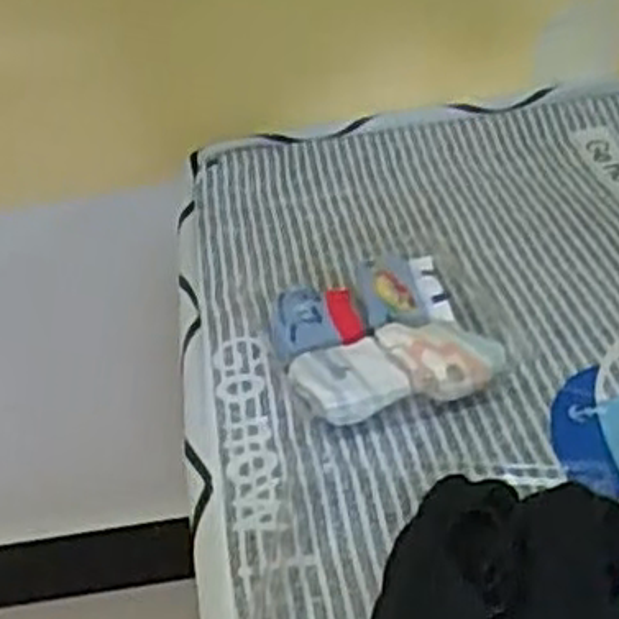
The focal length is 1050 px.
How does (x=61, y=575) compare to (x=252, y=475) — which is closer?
(x=252, y=475)

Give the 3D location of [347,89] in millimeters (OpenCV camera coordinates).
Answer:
(45, -264, 1253)

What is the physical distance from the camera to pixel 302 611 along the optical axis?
17.86 inches

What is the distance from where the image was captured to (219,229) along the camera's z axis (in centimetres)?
75.7

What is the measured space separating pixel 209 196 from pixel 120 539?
408 mm

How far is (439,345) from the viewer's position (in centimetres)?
56.3

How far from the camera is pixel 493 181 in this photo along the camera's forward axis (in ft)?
2.495

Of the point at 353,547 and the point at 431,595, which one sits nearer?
the point at 431,595

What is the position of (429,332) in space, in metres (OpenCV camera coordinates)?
(0.065, 0.012, 0.577)

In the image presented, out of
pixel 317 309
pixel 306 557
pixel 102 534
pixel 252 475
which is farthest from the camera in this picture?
pixel 102 534

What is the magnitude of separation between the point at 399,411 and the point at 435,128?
0.336 metres

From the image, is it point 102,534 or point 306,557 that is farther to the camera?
point 102,534

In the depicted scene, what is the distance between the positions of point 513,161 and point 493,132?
0.137ft

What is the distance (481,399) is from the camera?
556mm

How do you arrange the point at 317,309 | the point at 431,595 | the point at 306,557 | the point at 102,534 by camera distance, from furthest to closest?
the point at 102,534 → the point at 317,309 → the point at 306,557 → the point at 431,595

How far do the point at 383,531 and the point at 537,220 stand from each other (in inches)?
11.56

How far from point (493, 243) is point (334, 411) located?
0.706ft

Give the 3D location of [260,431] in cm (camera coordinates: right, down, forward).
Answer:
(-2.6, 6.4, 55.4)

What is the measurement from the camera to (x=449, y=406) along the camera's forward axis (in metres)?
0.556

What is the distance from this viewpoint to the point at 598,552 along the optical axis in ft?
1.360

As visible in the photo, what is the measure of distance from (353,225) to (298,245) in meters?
0.042

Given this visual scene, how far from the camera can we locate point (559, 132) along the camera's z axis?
816mm

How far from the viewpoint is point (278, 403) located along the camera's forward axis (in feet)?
1.852
